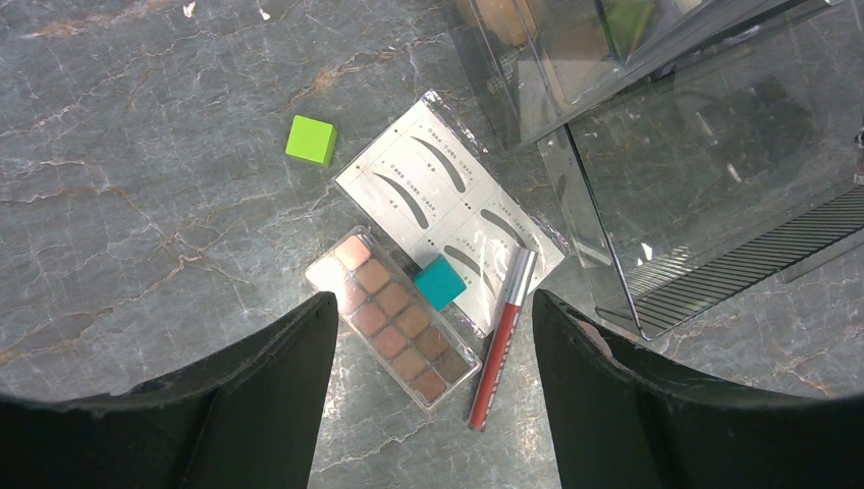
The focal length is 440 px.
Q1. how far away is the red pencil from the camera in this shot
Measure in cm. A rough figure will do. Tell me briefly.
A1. Approximately 31 cm.

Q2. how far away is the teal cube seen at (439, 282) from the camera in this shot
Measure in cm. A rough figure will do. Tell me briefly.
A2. Approximately 28 cm.

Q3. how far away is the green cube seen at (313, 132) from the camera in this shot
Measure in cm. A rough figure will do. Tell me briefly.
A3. Approximately 27 cm.

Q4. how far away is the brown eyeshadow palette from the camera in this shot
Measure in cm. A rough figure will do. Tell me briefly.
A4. Approximately 30 cm.

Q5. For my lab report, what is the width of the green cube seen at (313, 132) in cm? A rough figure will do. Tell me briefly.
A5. About 3 cm.

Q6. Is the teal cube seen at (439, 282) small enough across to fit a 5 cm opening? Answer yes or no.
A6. Yes.

